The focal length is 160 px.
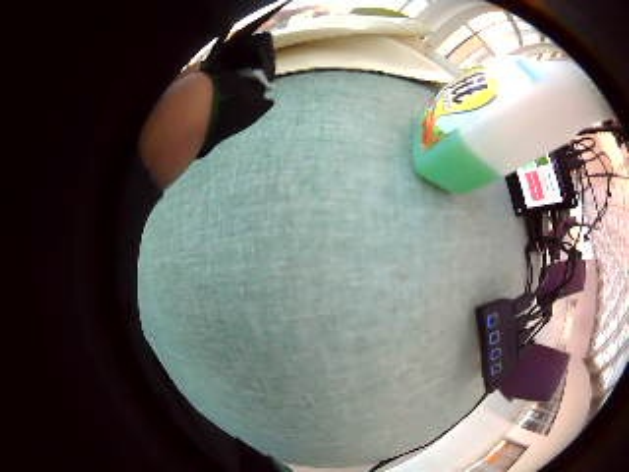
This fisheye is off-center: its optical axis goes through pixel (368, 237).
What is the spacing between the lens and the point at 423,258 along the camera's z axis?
0.375 feet

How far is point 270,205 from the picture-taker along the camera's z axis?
3.39 inches

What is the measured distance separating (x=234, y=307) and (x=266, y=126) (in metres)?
0.131

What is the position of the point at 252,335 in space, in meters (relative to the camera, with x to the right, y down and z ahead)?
(-0.075, 0.063, 0.073)

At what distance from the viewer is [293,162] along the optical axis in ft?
0.302

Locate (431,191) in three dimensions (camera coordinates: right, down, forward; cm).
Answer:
(5.1, -3.8, 12.2)

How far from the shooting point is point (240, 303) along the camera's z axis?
7.4 centimetres

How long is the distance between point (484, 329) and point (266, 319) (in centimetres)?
18.3

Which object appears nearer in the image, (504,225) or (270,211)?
(270,211)

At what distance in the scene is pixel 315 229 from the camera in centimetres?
9.3

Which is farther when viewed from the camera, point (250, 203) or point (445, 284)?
point (445, 284)

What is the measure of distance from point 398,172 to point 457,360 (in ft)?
0.638

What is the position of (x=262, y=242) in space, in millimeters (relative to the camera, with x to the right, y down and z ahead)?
(-64, 3, 83)

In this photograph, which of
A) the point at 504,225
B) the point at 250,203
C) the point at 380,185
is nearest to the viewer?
the point at 250,203

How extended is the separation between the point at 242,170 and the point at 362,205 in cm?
8.9

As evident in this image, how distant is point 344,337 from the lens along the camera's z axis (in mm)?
92

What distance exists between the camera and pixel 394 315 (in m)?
0.104

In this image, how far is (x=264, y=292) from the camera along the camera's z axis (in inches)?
3.16

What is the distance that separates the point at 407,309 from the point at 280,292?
0.087 meters

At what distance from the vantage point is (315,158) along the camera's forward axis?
0.316 ft

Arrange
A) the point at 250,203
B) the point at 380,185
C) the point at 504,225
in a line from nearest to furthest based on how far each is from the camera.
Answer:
the point at 250,203, the point at 380,185, the point at 504,225

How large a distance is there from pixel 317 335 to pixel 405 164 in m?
0.138
